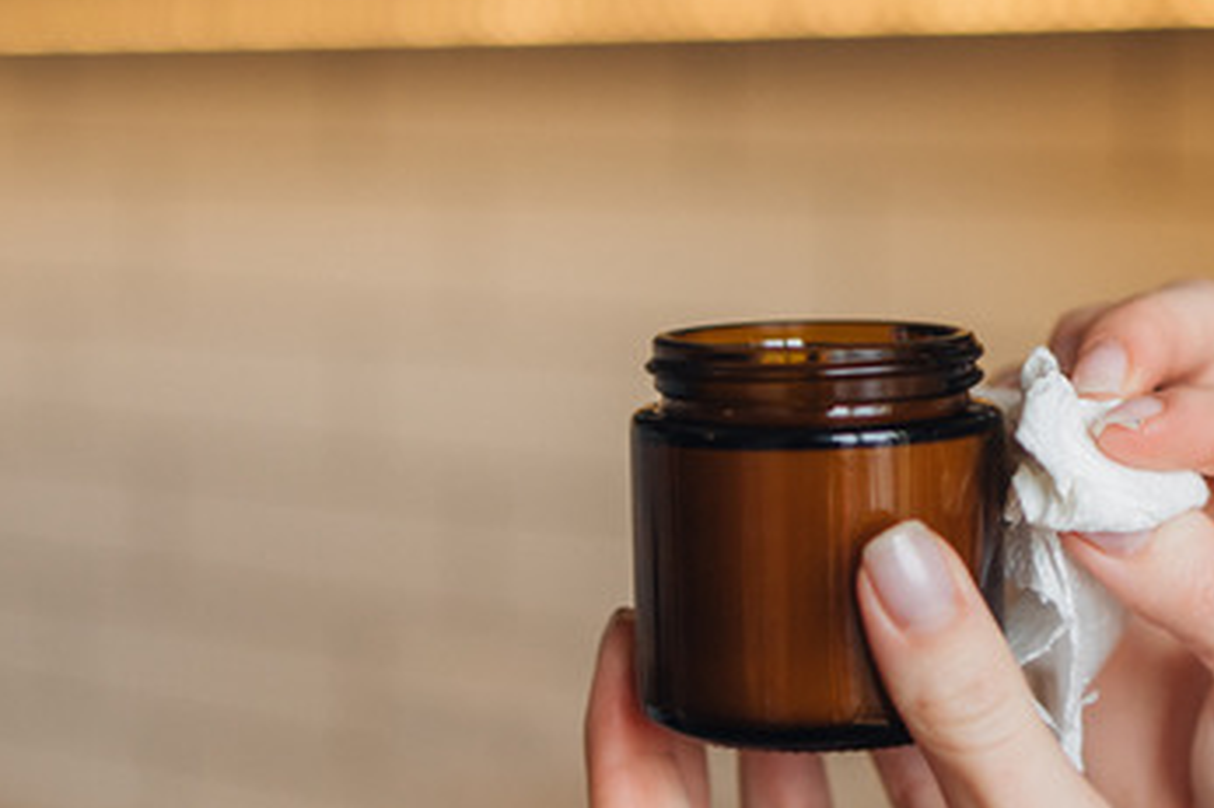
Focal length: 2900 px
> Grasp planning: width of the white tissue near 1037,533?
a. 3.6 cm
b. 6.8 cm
a. 3.6 cm
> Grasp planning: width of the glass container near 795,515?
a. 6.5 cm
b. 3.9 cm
a. 6.5 cm
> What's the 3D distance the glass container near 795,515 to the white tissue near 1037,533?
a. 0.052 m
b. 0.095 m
a. 0.052 m
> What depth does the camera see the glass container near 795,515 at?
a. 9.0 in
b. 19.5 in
b. 19.5 in
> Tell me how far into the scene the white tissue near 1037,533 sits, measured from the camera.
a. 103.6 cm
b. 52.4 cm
b. 52.4 cm
